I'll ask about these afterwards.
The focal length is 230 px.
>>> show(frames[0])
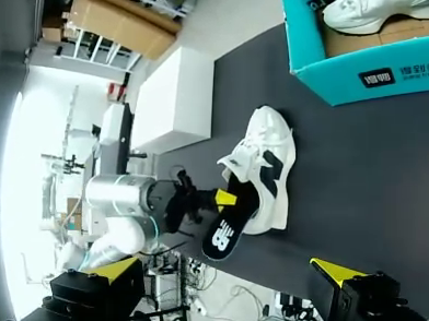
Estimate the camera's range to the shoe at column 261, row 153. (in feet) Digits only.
1.5
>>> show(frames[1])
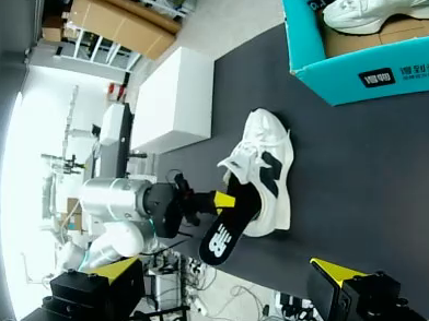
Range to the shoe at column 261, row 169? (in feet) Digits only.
1.5
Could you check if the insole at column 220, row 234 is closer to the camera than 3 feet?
yes
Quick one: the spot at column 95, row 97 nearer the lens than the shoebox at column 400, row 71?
no
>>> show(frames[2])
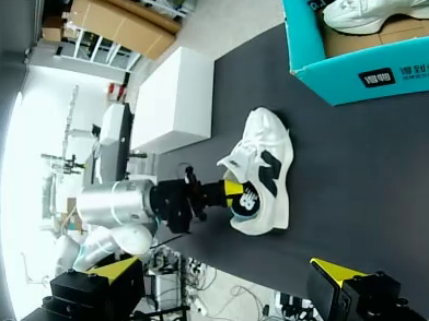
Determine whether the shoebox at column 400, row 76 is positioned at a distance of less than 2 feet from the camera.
yes
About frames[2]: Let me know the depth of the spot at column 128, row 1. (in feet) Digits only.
8.5
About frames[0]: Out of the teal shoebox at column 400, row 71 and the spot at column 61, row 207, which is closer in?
teal shoebox at column 400, row 71
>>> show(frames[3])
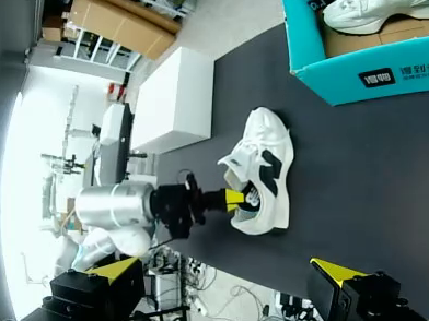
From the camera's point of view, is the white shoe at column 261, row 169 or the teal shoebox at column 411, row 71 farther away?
white shoe
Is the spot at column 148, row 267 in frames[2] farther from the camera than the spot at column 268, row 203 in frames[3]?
yes
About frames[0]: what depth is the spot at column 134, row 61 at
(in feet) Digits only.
14.8
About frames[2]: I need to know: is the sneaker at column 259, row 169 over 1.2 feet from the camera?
yes
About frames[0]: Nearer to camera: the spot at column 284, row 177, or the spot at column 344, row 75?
spot at column 344, row 75
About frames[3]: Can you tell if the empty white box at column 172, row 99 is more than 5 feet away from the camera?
no
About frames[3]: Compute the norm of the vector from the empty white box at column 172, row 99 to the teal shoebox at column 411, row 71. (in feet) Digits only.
2.0
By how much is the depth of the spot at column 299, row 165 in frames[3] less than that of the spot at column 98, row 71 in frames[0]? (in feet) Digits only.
12.8
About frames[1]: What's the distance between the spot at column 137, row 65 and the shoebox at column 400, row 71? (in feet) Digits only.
16.6
